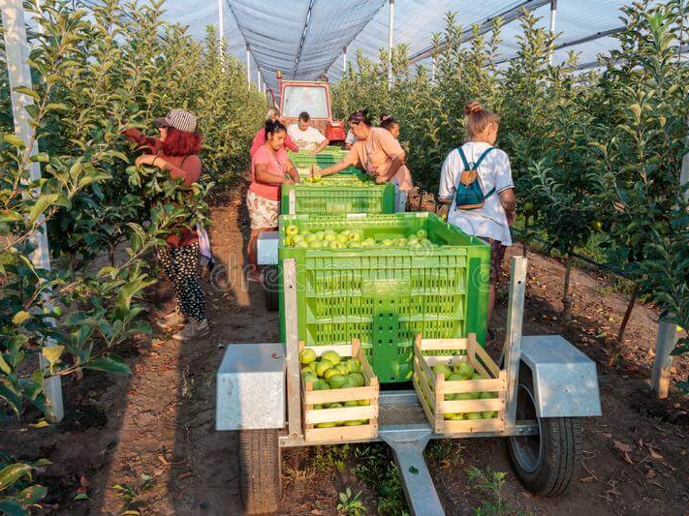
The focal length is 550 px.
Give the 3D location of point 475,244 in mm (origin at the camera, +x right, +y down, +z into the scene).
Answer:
(768, -80, 3214)

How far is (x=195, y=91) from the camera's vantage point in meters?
8.67

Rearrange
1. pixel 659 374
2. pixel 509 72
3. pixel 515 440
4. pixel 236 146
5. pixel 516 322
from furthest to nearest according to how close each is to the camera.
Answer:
pixel 236 146, pixel 509 72, pixel 659 374, pixel 515 440, pixel 516 322

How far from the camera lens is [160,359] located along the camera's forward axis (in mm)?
5109

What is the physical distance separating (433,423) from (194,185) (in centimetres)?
281

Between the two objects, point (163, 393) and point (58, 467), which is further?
point (163, 393)

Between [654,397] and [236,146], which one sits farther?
[236,146]

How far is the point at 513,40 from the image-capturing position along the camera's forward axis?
16.5 m

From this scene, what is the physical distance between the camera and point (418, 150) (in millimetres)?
8951

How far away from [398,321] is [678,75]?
3.18 metres

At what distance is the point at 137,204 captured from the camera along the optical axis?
4.16 meters

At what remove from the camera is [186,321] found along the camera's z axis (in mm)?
5914

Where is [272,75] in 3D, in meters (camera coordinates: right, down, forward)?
(-6.65, -17.02, 51.48)

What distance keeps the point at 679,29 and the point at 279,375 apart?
12.7 feet

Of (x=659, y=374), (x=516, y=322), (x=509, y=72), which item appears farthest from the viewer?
(x=509, y=72)

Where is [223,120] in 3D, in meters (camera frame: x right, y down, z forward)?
(-2.40, -2.74, 11.05)

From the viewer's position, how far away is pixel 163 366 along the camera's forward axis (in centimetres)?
497

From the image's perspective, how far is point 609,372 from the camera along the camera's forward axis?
15.2ft

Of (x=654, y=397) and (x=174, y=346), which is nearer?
(x=654, y=397)

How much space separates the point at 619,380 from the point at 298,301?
2.98 m

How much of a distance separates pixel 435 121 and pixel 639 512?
593 centimetres

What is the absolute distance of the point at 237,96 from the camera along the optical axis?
1492 cm

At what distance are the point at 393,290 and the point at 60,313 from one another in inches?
71.0
